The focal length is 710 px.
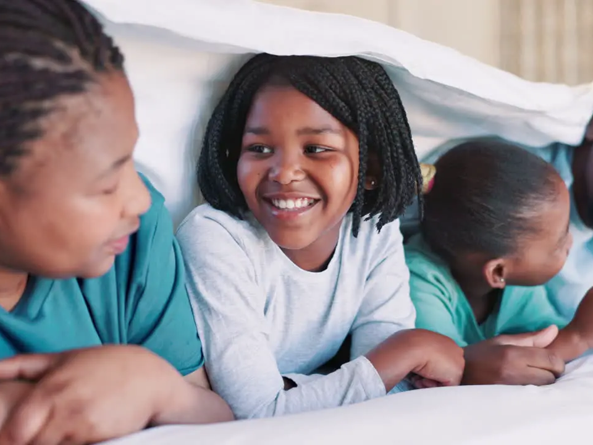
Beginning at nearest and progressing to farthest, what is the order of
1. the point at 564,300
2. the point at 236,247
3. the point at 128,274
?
the point at 128,274, the point at 236,247, the point at 564,300

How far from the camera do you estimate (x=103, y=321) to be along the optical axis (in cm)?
64

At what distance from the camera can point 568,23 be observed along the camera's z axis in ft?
6.79

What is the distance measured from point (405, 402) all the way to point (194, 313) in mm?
235

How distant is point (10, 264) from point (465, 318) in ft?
2.19

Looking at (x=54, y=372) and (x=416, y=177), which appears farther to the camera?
(x=416, y=177)

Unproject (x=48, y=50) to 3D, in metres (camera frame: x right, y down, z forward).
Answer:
(-0.17, -0.12, 0.47)

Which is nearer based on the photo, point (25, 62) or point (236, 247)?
point (25, 62)

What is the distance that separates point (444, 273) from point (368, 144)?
0.93 feet

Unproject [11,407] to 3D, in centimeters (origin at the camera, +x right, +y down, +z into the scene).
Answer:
(-20, 13, 49)

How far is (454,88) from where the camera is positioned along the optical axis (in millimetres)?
873

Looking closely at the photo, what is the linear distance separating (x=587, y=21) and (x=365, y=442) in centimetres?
186

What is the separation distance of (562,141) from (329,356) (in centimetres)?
51

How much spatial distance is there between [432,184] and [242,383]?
0.44 m

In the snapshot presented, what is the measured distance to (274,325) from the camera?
0.81 m

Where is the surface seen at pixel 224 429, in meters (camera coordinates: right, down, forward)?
(-0.05, 0.15, 0.53)

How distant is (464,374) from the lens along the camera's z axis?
0.83 metres

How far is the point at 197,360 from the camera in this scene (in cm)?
69

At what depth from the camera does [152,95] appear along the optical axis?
29.0 inches

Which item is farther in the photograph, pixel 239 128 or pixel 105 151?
pixel 239 128

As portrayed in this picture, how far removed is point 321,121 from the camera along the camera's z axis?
2.43 ft

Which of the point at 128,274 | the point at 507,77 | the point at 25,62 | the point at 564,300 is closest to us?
the point at 25,62

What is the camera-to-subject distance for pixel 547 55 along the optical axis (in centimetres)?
211
